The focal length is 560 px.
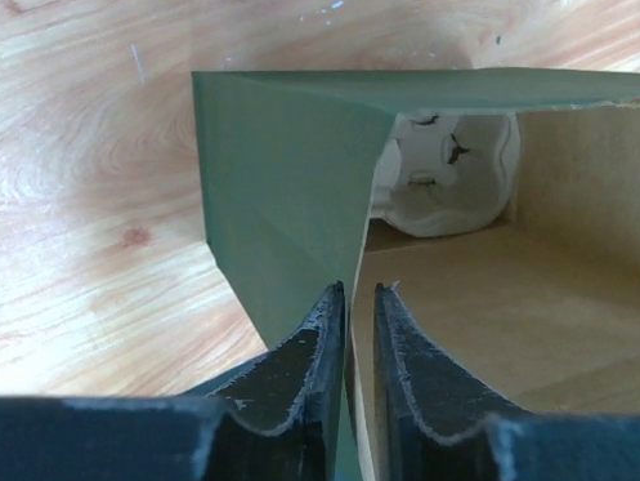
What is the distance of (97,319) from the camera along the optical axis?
1.202ft

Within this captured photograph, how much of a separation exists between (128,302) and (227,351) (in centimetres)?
7.7

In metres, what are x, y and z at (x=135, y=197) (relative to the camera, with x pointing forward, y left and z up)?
(0.354, 0.113, 0.027)

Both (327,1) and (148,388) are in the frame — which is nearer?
(327,1)

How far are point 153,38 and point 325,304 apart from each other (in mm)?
267

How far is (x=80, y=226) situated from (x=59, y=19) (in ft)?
0.386

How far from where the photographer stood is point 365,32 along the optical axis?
376 mm

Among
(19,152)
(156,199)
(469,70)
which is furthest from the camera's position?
(469,70)

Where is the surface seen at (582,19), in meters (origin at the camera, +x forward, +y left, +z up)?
(0.434, -0.215, 0.180)

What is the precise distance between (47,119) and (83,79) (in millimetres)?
30

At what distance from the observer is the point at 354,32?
373mm

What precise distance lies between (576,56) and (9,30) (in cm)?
40.3

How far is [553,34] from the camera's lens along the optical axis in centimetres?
42.8

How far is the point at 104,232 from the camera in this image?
35.4 cm

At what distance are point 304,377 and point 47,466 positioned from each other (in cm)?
5.5

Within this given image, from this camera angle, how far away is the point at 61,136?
331 millimetres

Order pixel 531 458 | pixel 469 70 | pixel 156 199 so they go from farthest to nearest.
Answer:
pixel 469 70, pixel 156 199, pixel 531 458

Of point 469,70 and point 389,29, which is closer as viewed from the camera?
point 389,29

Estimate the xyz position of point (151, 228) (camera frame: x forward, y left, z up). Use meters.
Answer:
(0.363, 0.106, 0.008)

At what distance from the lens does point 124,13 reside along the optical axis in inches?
12.79

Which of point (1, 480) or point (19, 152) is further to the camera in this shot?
point (19, 152)

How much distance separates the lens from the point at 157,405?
3.5 centimetres

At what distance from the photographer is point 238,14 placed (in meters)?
0.346
